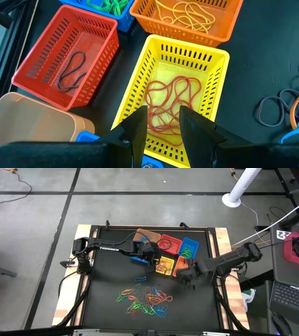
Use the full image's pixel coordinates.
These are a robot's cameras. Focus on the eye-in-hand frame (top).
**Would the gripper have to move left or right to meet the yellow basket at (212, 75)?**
Going by the photo, right.

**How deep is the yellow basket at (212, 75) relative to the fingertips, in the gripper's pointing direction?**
That'd be 11.5 cm.

